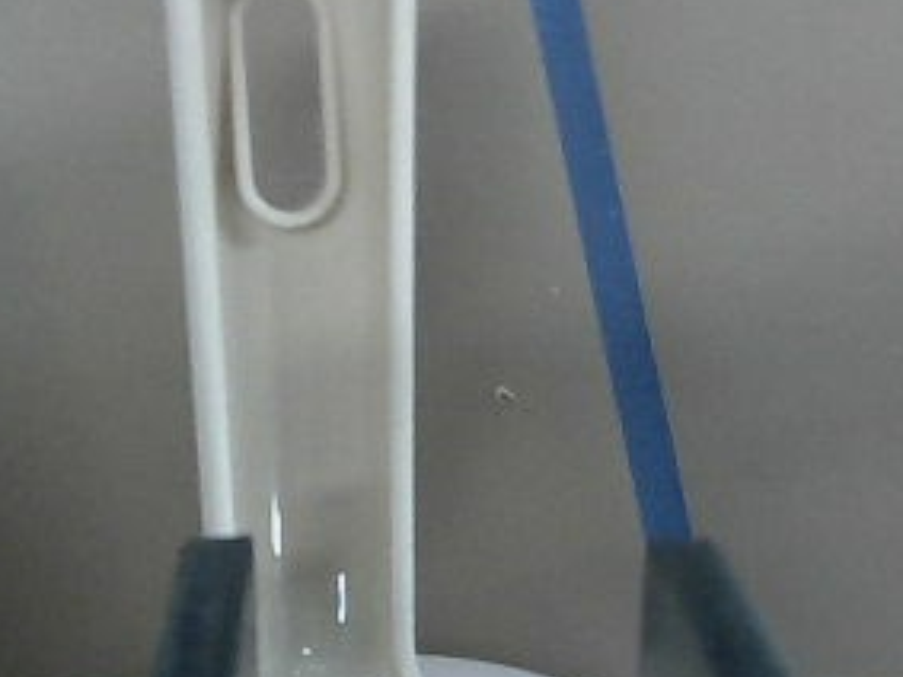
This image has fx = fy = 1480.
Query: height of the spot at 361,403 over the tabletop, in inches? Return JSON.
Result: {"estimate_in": 2.4}
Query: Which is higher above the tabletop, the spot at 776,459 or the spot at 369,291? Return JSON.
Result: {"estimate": "spot at 369,291"}
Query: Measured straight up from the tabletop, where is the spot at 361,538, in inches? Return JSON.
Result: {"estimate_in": 2.3}
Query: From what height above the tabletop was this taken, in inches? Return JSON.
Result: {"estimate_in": 10.9}
